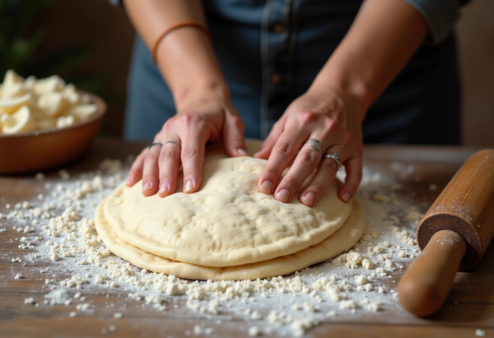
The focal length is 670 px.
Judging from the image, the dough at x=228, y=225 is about twelve inches long.
